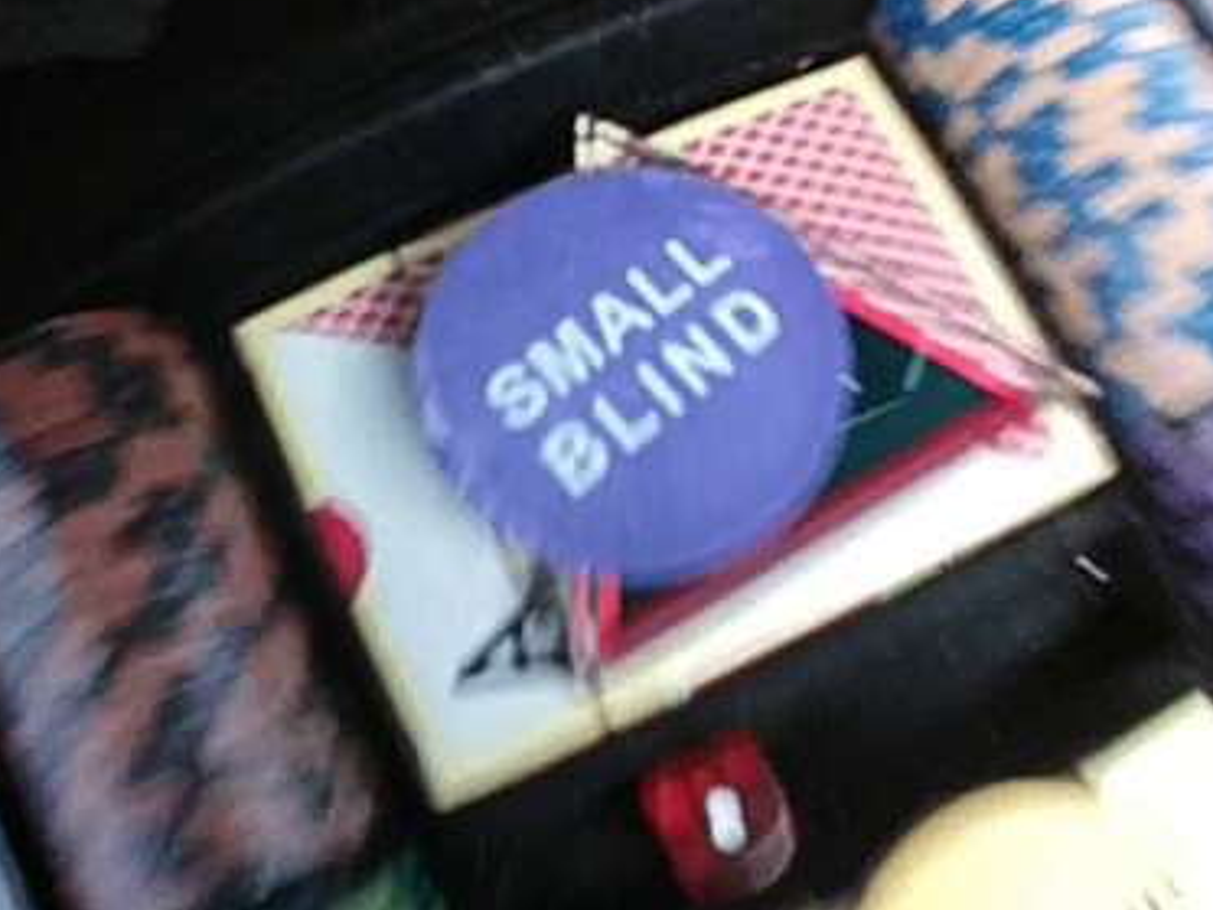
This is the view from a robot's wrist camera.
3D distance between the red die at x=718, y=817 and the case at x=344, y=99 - 4 inches.
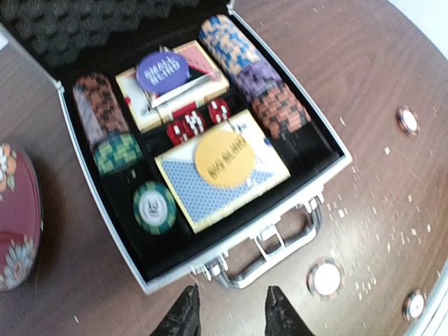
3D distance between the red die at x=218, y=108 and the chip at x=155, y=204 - 4 inches.
